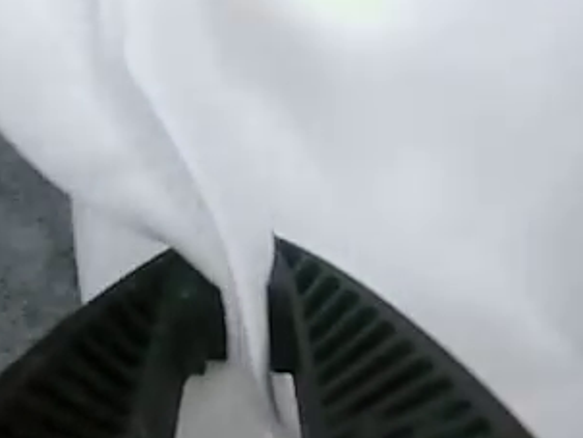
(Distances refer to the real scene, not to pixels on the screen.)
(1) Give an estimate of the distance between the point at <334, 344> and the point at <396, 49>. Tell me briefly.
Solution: Approximately 6 cm.
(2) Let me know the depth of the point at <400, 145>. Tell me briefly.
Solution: About 16 cm from the camera.
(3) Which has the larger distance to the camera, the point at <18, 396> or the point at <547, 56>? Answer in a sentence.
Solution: The point at <547, 56> is farther.
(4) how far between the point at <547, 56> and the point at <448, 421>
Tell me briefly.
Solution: Roughly 8 cm in a straight line.
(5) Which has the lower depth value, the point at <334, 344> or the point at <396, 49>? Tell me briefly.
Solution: The point at <334, 344>, it seems.
